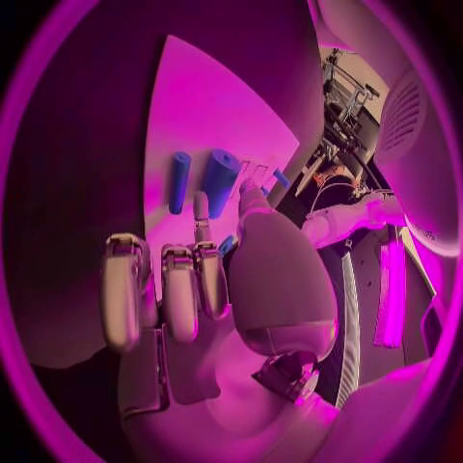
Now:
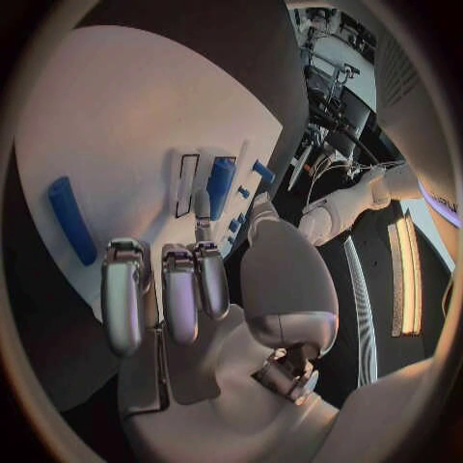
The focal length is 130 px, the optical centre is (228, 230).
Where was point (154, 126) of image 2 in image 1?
[229, 139]
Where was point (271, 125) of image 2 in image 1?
[291, 143]
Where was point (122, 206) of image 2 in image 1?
[197, 183]
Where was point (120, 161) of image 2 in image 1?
[206, 154]
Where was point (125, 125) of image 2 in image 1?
[216, 134]
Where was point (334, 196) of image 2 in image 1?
[335, 208]
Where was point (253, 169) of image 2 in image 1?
[273, 174]
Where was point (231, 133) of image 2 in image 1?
[265, 148]
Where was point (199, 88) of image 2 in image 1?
[255, 119]
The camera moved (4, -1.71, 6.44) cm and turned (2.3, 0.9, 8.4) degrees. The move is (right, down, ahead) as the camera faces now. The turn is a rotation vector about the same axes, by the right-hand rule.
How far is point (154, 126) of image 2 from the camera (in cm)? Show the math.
Match in image 1: (229, 139)
Lens distortion: too large to triangulate
Depth ~ 7.4 cm
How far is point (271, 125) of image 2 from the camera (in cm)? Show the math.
Match in image 1: (291, 143)
Lens distortion: too large to triangulate
Depth ~ 21.4 cm
